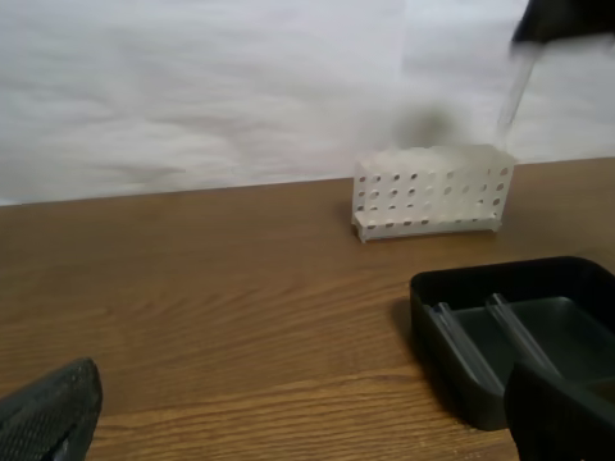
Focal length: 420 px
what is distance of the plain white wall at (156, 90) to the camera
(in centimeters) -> Close to 54.7 centimeters.
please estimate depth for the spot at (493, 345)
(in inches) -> Approximately 13.6 inches.
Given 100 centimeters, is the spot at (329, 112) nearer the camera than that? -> yes
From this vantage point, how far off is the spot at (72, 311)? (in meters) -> Roughly 0.381 meters.
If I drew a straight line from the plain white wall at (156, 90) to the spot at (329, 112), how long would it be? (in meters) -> Best guess: 0.241 meters.
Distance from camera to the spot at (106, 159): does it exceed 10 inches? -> yes
